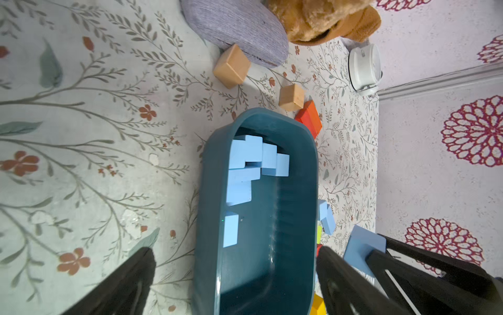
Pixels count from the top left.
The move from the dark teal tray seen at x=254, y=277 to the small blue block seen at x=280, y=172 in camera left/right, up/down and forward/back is 3.5 centimetres right, 13.6 centimetres up and 0.2 centimetres back.
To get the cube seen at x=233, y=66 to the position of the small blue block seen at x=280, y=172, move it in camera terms 6.3 centimetres right, 11.6 centimetres down and 4.2 centimetres forward.
